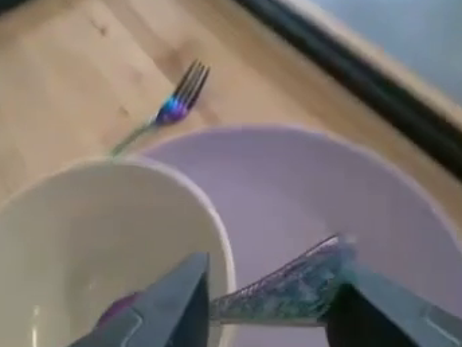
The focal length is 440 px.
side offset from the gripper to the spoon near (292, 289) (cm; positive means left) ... -0.3
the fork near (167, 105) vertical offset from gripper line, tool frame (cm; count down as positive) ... -0.1
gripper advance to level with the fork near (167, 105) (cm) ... 24.5
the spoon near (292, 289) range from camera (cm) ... 9.3
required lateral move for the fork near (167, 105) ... left
